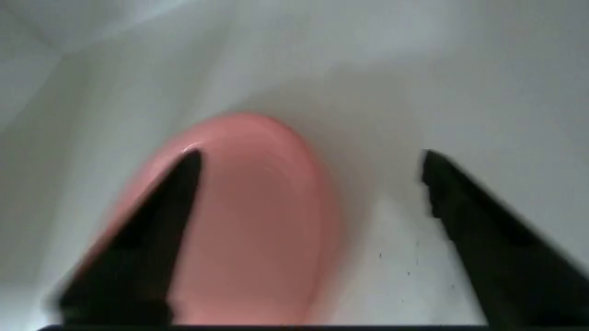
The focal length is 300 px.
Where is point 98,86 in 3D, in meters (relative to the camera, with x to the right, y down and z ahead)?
(-0.234, -0.097, 0.362)

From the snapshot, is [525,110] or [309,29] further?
[309,29]

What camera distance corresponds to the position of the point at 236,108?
0.240 metres

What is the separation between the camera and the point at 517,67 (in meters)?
0.151

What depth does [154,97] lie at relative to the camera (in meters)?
0.300

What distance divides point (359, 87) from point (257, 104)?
81 millimetres

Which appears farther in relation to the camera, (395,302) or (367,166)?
(367,166)

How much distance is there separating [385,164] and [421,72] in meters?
0.066

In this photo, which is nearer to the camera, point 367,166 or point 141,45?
point 367,166

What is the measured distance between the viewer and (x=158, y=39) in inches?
13.66

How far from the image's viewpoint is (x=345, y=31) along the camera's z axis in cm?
22.8

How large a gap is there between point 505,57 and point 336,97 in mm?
95

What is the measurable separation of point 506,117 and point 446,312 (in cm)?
9.4

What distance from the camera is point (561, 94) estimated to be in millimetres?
134

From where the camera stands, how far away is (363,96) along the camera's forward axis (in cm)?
18.6

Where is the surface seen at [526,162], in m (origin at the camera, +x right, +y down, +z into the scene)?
(0.101, -0.002, 0.125)

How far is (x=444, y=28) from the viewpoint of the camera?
0.612 ft
